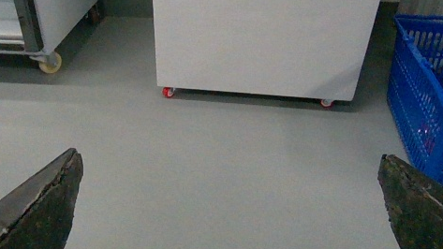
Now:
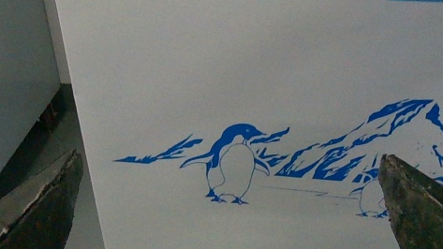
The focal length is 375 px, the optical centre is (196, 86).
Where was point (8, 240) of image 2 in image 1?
on the gripper
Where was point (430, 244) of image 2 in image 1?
on the gripper
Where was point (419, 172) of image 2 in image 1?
on the gripper
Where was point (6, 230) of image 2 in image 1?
on the gripper
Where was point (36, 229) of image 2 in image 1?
on the gripper
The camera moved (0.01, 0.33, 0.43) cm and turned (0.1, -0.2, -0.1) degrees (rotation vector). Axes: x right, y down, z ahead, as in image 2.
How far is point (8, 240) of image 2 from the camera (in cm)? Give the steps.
Same point in image 1: it moves with the camera, so can't triangulate
Depth by eye ≈ 6.8 cm
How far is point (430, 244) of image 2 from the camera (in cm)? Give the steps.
Same point in image 1: it moves with the camera, so can't triangulate
Depth by eye ≈ 8.2 cm
